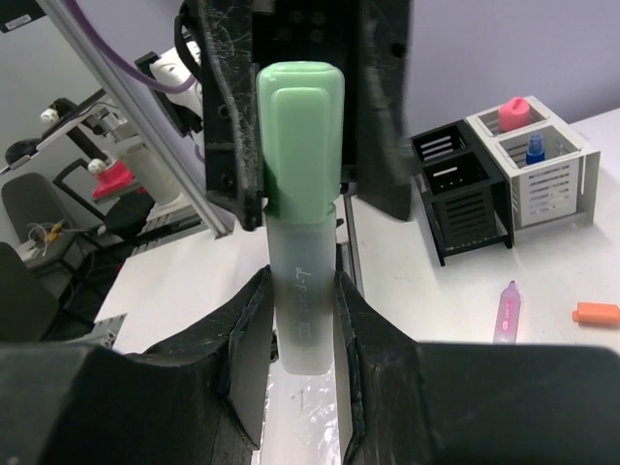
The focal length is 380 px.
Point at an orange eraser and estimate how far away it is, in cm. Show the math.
Location: (593, 312)
Edge pixels: (595, 326), (597, 303)
Apparent size = √((597 - 595)² + (326 - 303)²) = 23 px
Actual size ≈ 2.7 cm
Depth = focal length · actual size / apparent size = 380 · 2.7 / 23 = 44.6 cm
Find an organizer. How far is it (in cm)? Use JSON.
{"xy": [572, 189], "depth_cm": 50.9}
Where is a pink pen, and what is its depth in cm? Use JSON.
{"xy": [506, 312], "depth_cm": 48.2}
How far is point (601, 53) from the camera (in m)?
0.692
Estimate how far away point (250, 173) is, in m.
0.114
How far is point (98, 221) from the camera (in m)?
2.625
